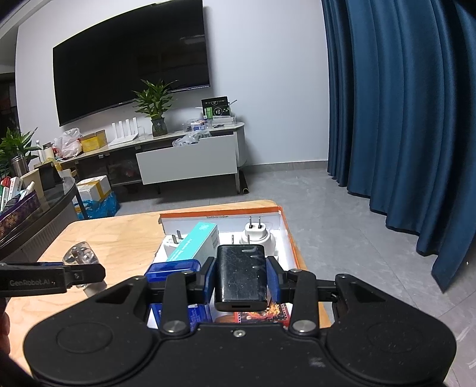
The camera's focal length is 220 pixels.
depth at the potted plant at [154, 101] - 124.0 centimetres
depth at the black charger at [242, 281] - 11.5 centimetres
depth at the white UGREEN power adapter box at [200, 243] - 26.8 centimetres
the black charger at [242, 281] grasp width - 2.8 centimetres
